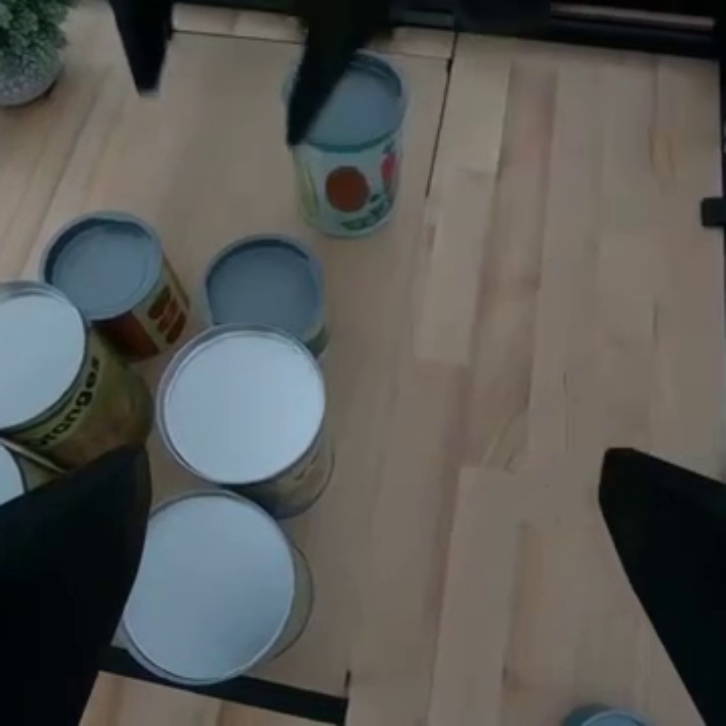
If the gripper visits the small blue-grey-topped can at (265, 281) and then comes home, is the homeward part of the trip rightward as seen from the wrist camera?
yes
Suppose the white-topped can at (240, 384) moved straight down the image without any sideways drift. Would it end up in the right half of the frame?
no
